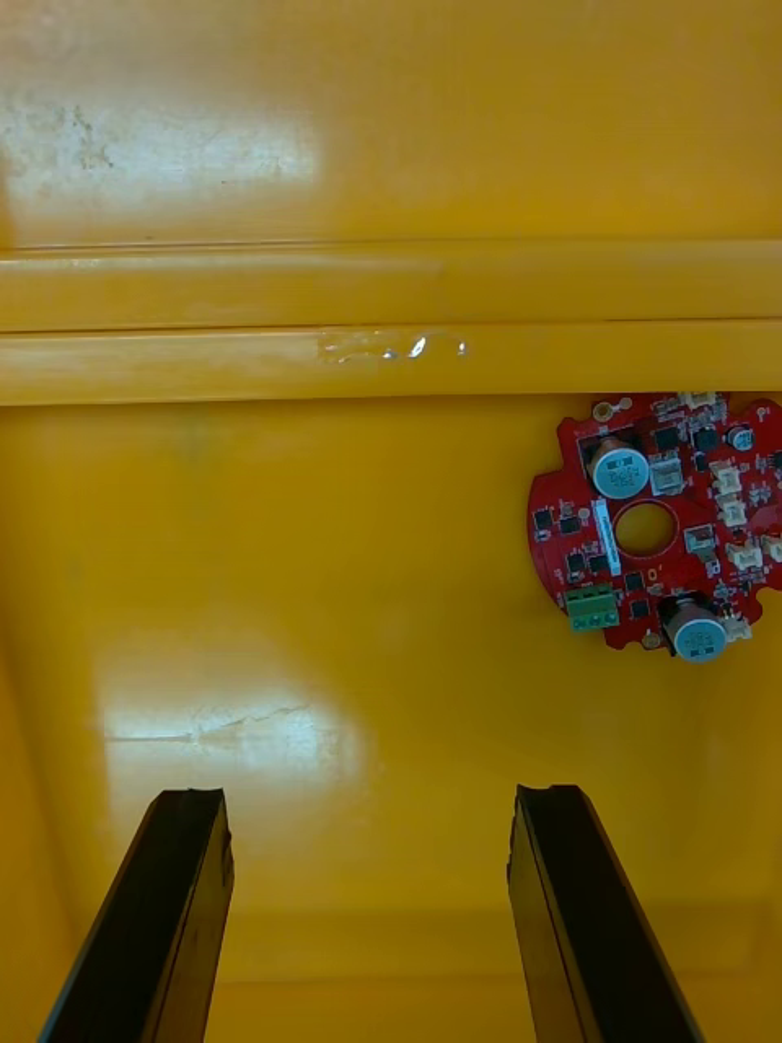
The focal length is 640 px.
[request] Which side of centre, left or right, is the only one the green terminal block at (598, 607) is present in?
[reply] right
[request] Panning which way, left or right, would be sensible if you want the circuit board at (720, 486) centred in the shot?
[reply] right
